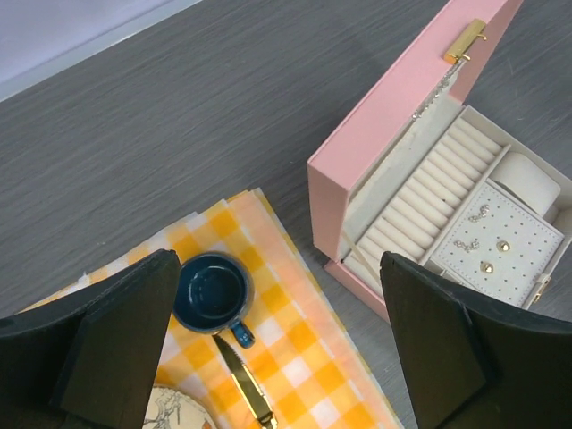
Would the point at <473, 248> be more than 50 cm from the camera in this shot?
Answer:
No.
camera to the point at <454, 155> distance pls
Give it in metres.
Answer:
0.378 m.
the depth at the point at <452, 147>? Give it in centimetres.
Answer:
38.1 cm.
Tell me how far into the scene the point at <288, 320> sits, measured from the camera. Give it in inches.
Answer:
15.3 in.
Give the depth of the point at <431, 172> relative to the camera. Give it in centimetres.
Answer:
37.2 cm.
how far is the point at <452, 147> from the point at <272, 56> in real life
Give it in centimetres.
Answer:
25.9 cm.
